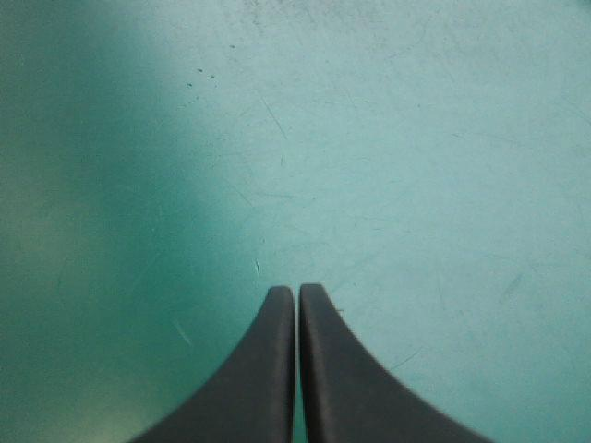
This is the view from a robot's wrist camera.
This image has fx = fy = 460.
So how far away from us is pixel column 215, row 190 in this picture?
Approx. 11.3 inches.
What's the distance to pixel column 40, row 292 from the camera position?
Approx. 10.6 inches.
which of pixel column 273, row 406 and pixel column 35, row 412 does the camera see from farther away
Pixel column 35, row 412.
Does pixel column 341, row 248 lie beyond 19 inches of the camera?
No.
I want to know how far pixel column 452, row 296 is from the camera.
Approx. 10.1 inches.
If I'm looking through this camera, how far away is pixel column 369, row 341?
Approx. 9.9 inches.
